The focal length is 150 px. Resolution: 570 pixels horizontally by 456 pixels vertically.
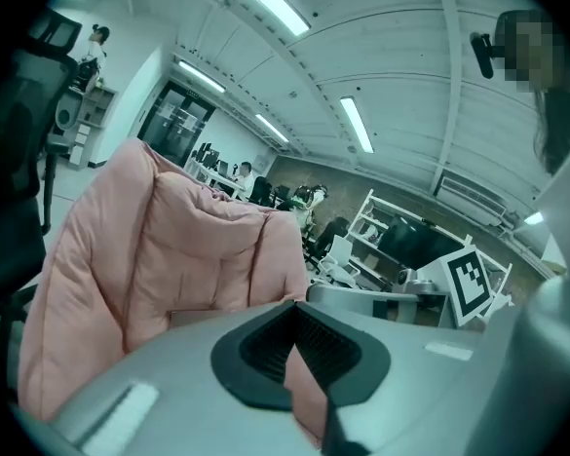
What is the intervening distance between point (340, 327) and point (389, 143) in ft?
11.323

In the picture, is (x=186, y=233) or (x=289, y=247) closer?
(x=186, y=233)

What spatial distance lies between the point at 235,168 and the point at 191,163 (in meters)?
1.415

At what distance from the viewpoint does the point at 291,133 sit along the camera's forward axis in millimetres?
4257

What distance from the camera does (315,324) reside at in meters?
0.080

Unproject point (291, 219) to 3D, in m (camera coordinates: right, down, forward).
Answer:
(0.027, -0.034, 0.591)

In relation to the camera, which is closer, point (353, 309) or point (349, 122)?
point (353, 309)

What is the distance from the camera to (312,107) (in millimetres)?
2569

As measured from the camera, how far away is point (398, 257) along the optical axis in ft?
7.002

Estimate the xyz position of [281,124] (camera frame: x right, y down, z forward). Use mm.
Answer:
(-142, -3109, 3892)

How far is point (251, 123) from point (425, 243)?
5864mm

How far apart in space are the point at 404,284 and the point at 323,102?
10.393 feet

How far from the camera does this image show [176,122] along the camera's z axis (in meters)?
3.355

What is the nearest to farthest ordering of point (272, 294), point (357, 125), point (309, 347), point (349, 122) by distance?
point (309, 347)
point (272, 294)
point (357, 125)
point (349, 122)

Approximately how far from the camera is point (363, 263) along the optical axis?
105.23 inches

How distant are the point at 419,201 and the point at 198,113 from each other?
6580 millimetres

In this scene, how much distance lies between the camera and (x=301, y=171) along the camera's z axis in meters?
4.886

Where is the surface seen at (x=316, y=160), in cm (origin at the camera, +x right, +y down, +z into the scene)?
(102.8, -228.1, 462.1)

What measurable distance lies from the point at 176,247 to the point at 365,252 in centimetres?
311.1

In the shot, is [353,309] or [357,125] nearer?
[353,309]

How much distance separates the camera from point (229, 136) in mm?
4452

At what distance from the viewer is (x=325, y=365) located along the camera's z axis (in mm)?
67

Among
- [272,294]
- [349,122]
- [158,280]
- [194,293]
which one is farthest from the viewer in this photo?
[349,122]
